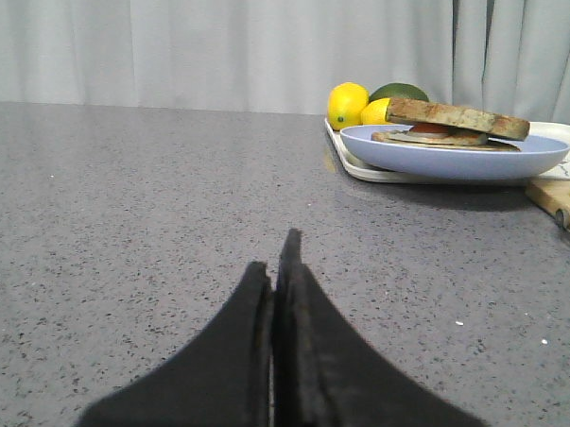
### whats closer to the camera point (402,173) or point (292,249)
Point (292,249)

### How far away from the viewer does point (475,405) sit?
About 21.6 cm

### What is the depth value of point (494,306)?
About 28.6 cm

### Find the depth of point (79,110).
About 74.0 cm

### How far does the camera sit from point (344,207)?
About 41.6 cm

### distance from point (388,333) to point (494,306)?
About 7.6 cm

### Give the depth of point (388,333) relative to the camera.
About 25.8 cm

